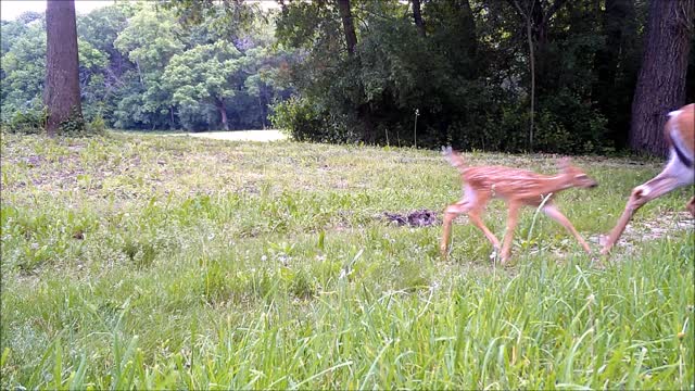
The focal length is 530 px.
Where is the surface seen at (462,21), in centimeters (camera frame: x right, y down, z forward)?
(315, -479, 1455)

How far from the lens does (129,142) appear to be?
29.1ft

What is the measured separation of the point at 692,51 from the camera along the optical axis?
43.7 ft

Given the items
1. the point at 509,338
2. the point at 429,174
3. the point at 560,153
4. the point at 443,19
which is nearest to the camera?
the point at 509,338

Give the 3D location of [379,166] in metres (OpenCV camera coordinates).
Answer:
(0.47, -0.42, 7.79)

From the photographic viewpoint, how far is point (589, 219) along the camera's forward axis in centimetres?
377

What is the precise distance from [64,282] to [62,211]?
1695 mm

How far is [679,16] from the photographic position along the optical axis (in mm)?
6938

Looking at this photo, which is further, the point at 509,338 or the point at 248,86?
the point at 248,86

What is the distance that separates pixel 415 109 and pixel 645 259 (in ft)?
41.0

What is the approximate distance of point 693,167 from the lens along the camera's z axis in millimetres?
1585

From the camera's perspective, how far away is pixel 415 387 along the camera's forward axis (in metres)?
1.50

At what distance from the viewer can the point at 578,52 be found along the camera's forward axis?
14.2m

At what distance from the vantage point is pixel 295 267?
9.78 ft

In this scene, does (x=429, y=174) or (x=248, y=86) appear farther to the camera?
(x=248, y=86)

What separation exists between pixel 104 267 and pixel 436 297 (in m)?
2.04

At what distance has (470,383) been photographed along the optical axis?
145 cm

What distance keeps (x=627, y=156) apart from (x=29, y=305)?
10.5 meters

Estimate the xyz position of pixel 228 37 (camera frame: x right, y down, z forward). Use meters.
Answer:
(-3.38, -4.49, 15.05)

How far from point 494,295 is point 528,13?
1302cm

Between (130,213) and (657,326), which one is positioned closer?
(657,326)

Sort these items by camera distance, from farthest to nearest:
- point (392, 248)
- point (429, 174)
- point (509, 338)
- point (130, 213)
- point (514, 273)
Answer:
point (429, 174) > point (130, 213) > point (392, 248) > point (514, 273) > point (509, 338)

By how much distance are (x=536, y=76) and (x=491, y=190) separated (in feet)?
42.7
